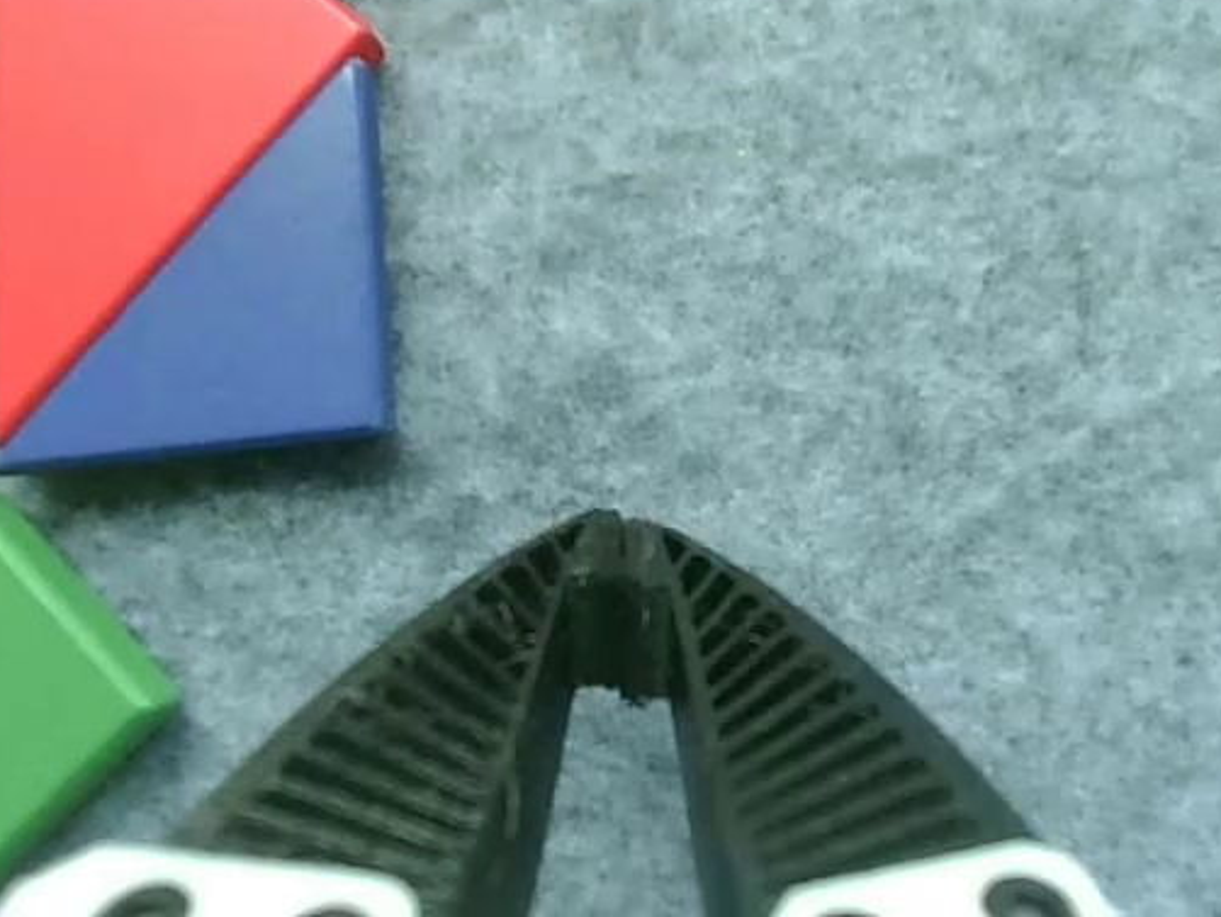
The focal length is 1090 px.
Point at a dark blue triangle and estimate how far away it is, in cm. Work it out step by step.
Pixel: (234, 334)
Opposite edges: (172, 257), (370, 434)
Size in the image = √((370 − 172)² + (434 − 257)²) = 266 px
Actual size ≈ 3.2 cm
Distance = focal length × actual size / size in the image = 1090 × 3.2 / 266 = 13.1 cm
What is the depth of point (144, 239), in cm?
13.0
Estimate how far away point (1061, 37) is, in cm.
14.3
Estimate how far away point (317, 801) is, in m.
0.08
